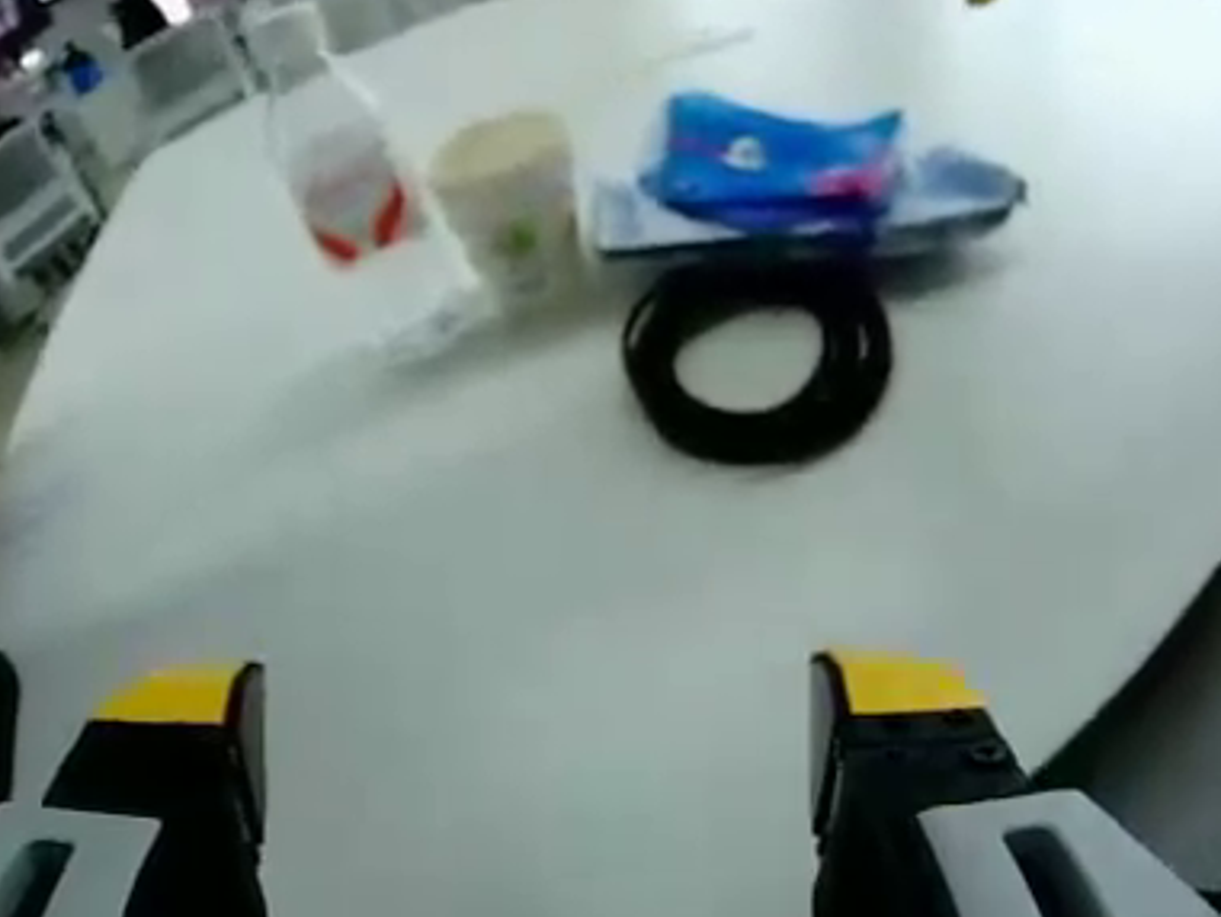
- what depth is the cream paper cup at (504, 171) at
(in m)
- Close to 0.283m.
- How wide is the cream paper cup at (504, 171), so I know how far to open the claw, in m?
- My estimate is 0.060m.
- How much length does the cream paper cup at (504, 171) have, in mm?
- Looks like 97mm.
